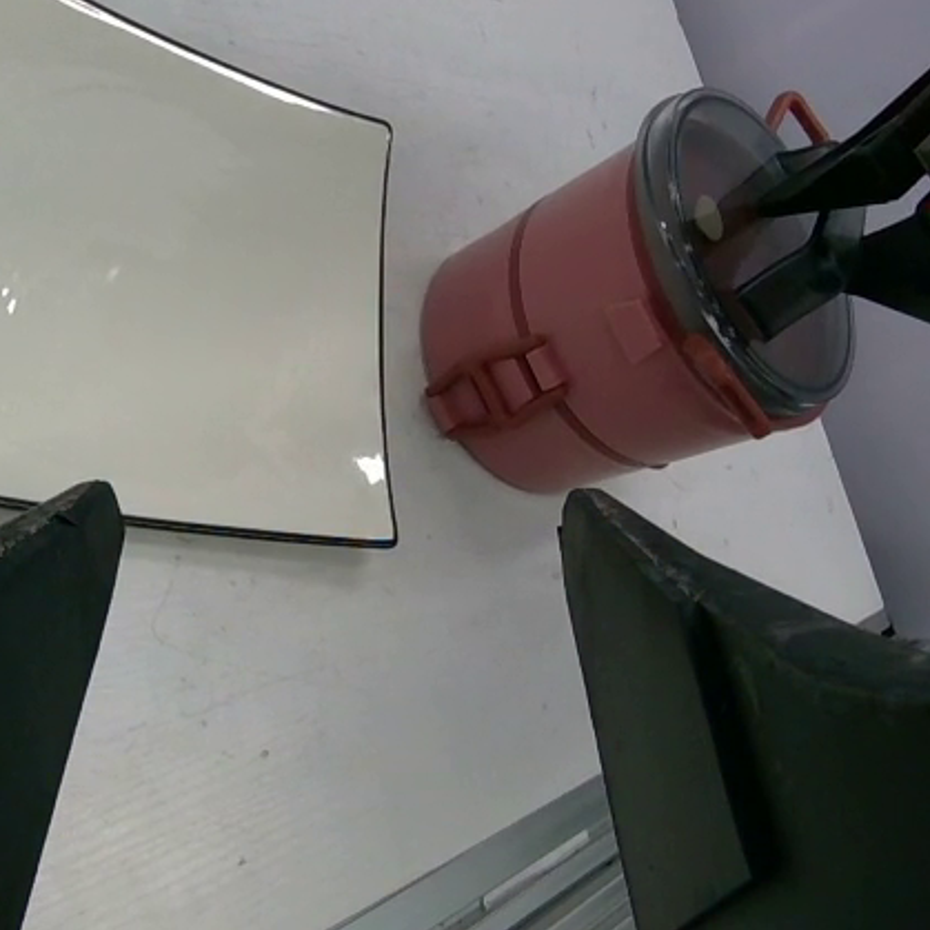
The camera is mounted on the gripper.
distance, fingertips to the square plate located at column 114, row 256:
23 centimetres.
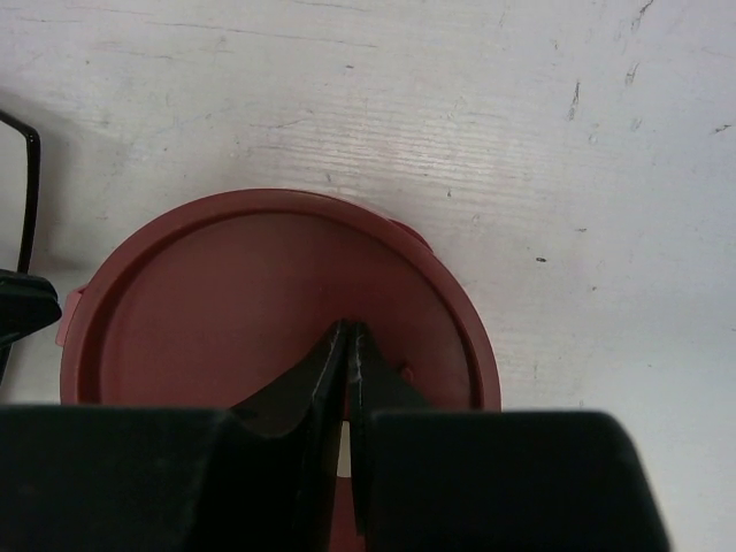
distance, fingertips to the red disc lid located at column 223, row 290:
4 centimetres.
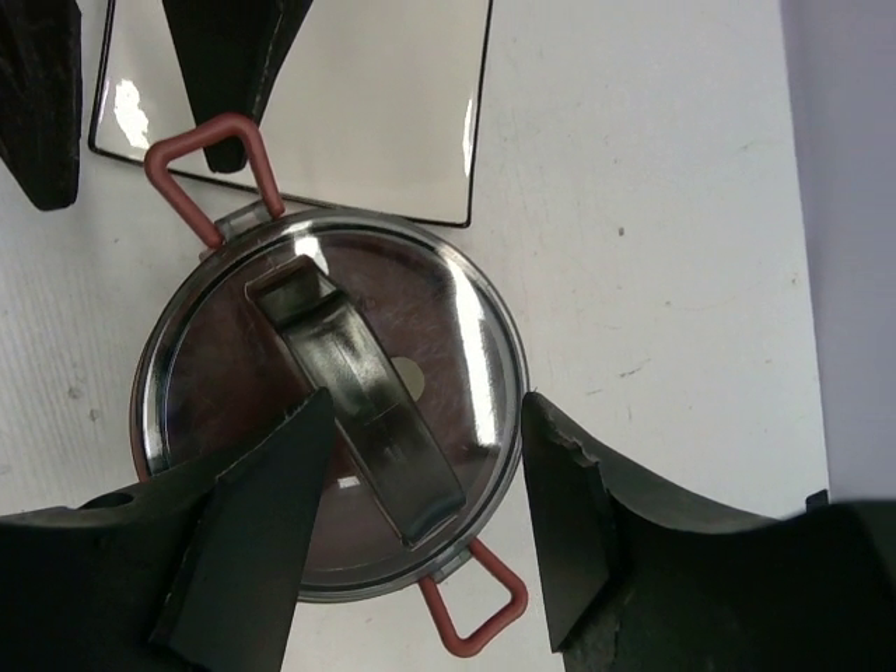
distance, fingertips to the square white plate located at column 368, row 122:
25 centimetres.
